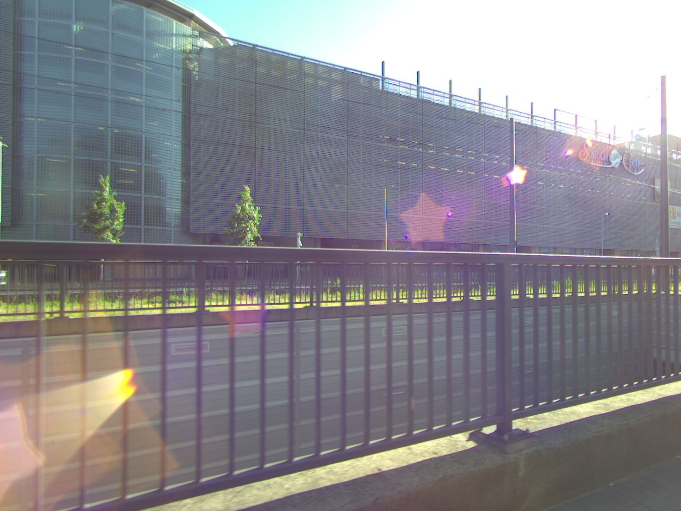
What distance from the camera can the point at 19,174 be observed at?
1494 inches

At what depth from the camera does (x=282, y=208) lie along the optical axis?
156 ft

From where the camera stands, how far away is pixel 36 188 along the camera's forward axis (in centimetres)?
3792

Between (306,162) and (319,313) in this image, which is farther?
(306,162)

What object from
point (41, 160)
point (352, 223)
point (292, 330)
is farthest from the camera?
point (352, 223)

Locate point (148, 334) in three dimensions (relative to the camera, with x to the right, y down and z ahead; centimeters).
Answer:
(-370, 146, 886)

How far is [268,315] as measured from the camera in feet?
32.9

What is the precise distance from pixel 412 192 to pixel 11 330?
169 feet

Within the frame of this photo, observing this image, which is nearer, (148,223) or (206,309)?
(206,309)

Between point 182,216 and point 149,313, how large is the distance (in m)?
36.8

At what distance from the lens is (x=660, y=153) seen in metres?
18.8

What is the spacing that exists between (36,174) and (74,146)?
11.9 feet

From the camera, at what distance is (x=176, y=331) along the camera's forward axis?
29.7 feet

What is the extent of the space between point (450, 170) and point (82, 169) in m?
50.5

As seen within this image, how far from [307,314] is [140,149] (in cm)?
3637

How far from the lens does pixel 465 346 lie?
12596 millimetres

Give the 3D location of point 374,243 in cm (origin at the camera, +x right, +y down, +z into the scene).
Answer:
(423, -143, 5525)

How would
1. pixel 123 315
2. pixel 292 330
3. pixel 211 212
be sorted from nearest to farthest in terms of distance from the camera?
pixel 123 315
pixel 292 330
pixel 211 212

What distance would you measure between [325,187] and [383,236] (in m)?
9.37

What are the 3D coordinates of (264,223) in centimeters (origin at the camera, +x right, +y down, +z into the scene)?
(-780, -310, 4673)

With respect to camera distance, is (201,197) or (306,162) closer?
(201,197)

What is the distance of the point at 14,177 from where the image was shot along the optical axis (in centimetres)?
3766

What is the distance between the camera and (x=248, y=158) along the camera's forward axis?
46153 millimetres
